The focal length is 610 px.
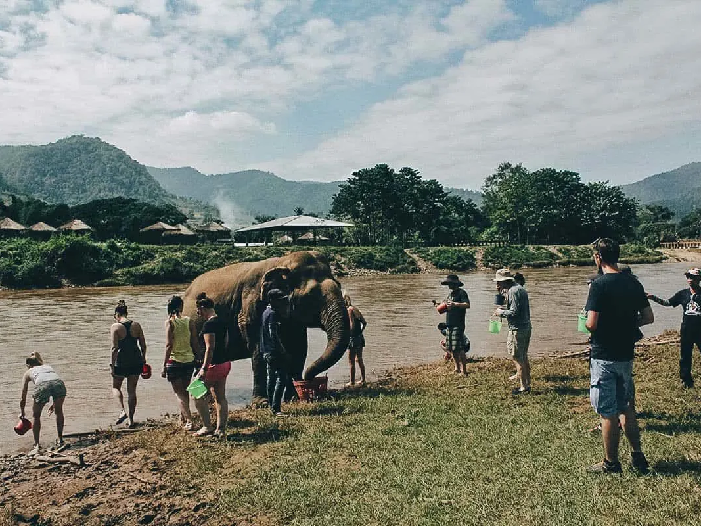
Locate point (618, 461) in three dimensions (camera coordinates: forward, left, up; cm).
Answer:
(582, -258, -191)

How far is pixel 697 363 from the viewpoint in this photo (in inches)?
430

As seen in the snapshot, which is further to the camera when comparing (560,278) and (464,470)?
(560,278)

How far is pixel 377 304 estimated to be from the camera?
31.7m

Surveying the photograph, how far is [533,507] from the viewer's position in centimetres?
524

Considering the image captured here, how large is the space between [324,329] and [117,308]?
3423 millimetres

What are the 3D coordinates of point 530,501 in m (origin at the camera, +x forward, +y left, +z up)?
(5.36, -1.59, -2.11)

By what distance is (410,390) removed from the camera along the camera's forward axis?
33.6 ft

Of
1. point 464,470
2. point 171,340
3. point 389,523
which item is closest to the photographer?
point 389,523

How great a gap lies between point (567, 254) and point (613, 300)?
70.6 m

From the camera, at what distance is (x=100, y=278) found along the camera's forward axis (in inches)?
1956

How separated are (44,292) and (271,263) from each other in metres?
38.8

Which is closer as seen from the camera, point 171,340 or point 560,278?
point 171,340

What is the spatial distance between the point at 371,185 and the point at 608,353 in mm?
74954

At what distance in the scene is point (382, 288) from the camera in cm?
4336

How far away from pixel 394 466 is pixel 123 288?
44.9m

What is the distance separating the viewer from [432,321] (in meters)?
24.1

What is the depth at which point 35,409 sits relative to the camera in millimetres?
8468

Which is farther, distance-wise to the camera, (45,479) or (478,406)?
(478,406)

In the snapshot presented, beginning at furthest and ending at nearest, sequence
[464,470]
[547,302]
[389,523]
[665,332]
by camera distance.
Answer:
[547,302], [665,332], [464,470], [389,523]

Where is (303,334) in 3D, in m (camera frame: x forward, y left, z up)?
(10.80, 0.84, -1.27)

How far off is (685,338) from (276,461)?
6.34 meters

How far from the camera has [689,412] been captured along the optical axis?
307 inches
